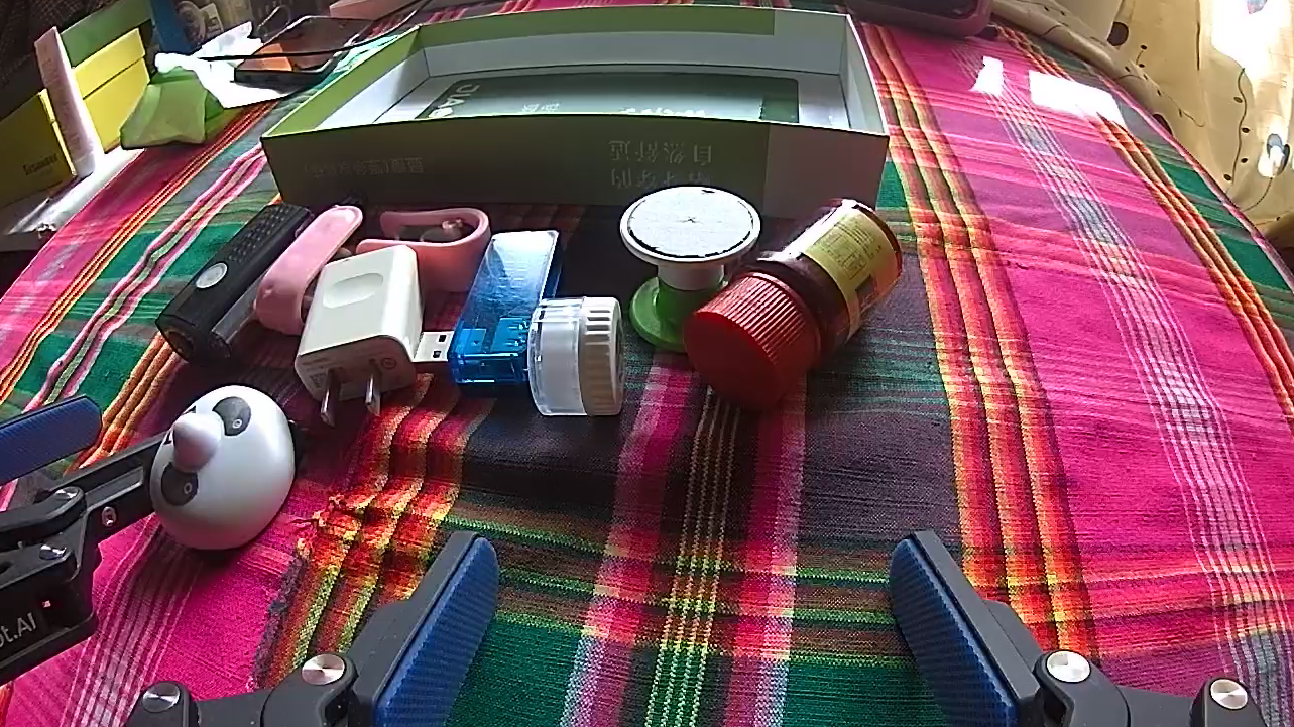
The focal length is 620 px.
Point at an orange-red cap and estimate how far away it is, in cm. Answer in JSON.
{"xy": [755, 339], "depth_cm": 12.8}
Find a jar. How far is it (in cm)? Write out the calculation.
Pixel: (801, 298)
Edge pixels: (756, 257), (835, 348)
Apparent size = sqrt((835 - 756)^2 + (348 - 257)^2) = 121 px
Real size: about 2.8 cm
Depth = focal length * real size / apparent size = 620 * 2.8 / 121 = 14.3 cm
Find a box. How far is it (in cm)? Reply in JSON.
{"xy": [661, 71], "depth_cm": 29.5}
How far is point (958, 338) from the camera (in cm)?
16.6
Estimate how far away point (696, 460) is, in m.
0.14
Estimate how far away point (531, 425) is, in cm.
14.3
